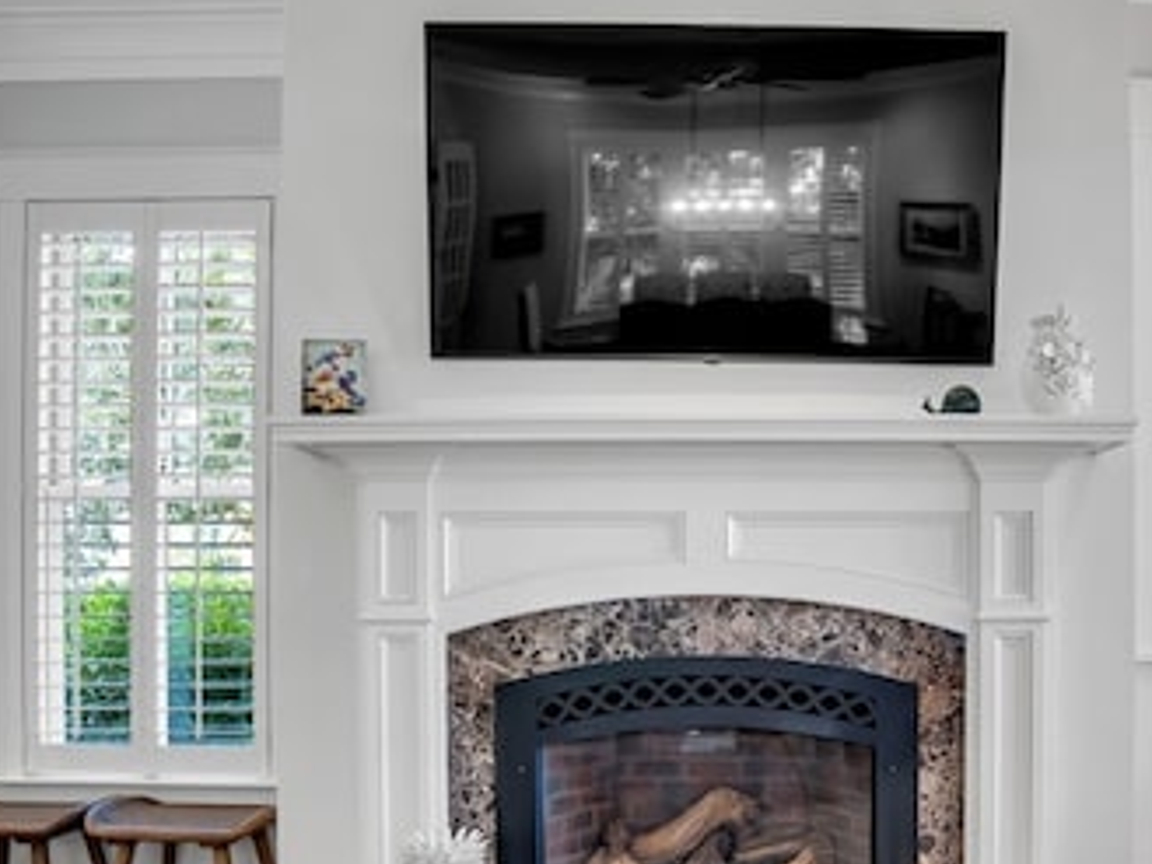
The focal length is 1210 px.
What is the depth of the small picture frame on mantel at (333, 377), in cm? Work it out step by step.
Edge pixels: (333, 338), (333, 416)
Physical span ≈ 19.5 cm
Span in pixels = 416 − 338 = 78 px
Depth = focal length × physical span ÷ span in pixels = 1210 × 19.5 ÷ 78 = 302.5 cm
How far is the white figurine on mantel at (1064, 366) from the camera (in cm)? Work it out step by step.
Edge pixels: (1060, 305), (1060, 414)
Physical span ≈ 27.2 cm
Span in pixels = 414 − 305 = 109 px
Depth = focal length × physical span ÷ span in pixels = 1210 × 27.2 ÷ 109 = 301.9 cm
